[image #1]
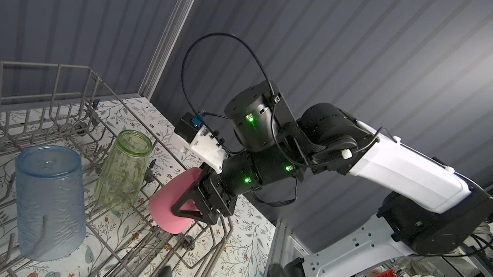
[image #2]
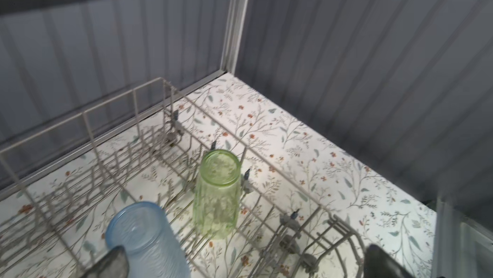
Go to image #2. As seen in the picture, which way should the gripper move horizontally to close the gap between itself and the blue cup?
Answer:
Left.
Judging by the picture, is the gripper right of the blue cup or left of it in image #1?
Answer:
Right.
